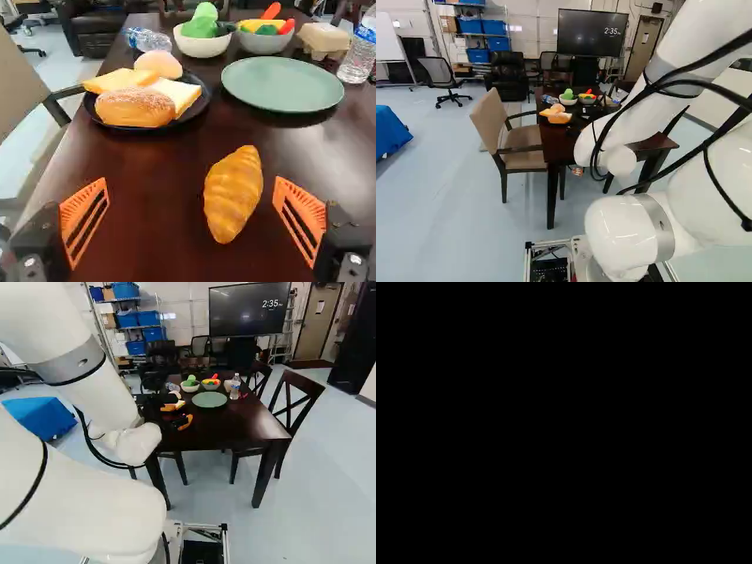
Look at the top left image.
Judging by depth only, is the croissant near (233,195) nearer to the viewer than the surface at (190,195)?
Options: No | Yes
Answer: Yes
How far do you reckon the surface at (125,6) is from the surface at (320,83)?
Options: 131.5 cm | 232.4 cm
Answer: 232.4 cm
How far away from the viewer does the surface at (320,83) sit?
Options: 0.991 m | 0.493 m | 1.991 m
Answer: 0.493 m
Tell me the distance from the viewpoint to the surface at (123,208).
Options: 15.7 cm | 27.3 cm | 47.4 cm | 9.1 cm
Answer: 27.3 cm
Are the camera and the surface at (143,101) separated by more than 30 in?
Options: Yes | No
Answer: No
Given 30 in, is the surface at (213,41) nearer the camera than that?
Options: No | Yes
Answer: Yes
